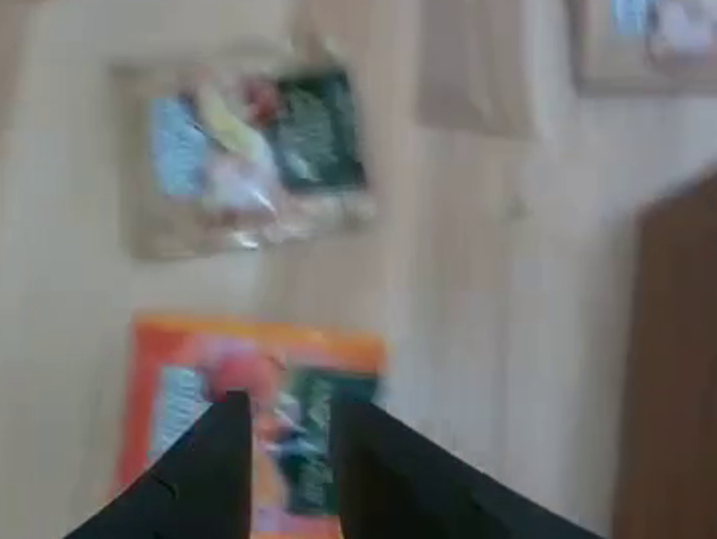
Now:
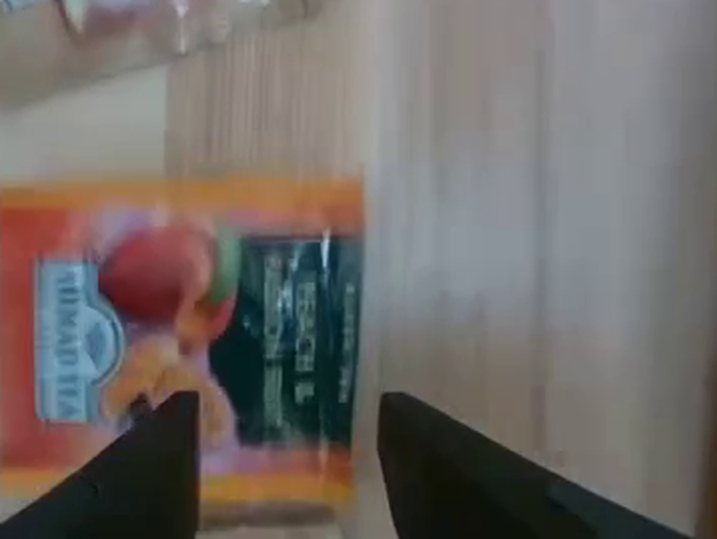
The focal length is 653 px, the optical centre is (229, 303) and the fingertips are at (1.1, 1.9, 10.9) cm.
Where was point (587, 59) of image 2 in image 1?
[533, 282]
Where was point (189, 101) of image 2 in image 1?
[274, 275]
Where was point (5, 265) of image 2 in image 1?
[139, 366]
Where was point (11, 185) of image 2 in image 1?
[151, 313]
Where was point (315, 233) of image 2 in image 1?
[349, 369]
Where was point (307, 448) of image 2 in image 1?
[328, 521]
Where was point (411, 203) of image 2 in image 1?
[414, 360]
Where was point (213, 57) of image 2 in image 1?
[295, 248]
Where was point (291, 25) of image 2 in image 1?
[349, 236]
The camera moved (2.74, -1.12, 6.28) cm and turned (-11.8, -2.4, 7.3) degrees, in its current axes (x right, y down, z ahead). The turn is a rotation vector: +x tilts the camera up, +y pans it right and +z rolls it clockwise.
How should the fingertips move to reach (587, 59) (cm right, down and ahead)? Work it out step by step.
In image 1: (533, 282)
Lens distortion: small
With the camera's turn undone = (533, 282) rotated by (11.8, 2.4, -7.3) degrees = (564, 100)
Disparity in y = 100 - 59 = 41 px
Pixels from centre = 100 - 303 = -203 px
Depth = (focal length * move down - pixels from centre * move ahead) / disparity = (653 * (-1.12) - (-203) * 6.28) / 41 = (-731.36 - (-1274.84)) / 41 = 543.48 / 41 = 13.3 cm
Right of the camera ~ 7.4 cm
Down from the camera ~ -5.1 cm
From the fingertips = (right, down, depth) - fingertips = (7.4, -5.1, 13.3) - (1.1, 1.9, 10.9) = (6.3, -7.0, 2.4) cm
Would closing now pinch that exact spot? no
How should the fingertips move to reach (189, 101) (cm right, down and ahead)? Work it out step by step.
In image 1: (274, 275)
Lens distortion: small
With the camera's turn undone = (274, 275) rotated by (11.8, 2.4, -7.3) degrees = (291, 130)
Disparity in x = 291 - 189 = 102 px
Pixels from centre = 291 - 229 = 62 px
Depth = (focal length * move right - pixels from centre * move ahead) / disparity = (653 * 2.74 - 62 * 6.28) / 102 = (1789.22 - 389.36) / 102 = 1399.86 / 102 = 13.7 cm
Right of the camera = (x - centre x) * depth / focal length = (189 - 229) * 13.7 / 653 = -0.8 cm
Down from the camera = (y - centre y) * depth / focal length = (101 - 303) * 13.7 / 653 = -4.2 cm
From the fingertips = (right, down, depth) - fingertips = (-0.8, -4.2, 13.7) - (1.1, 1.9, 10.9) = (-1.9, -6.1, 2.8) cm
Would closing now pinch that exact spot? no
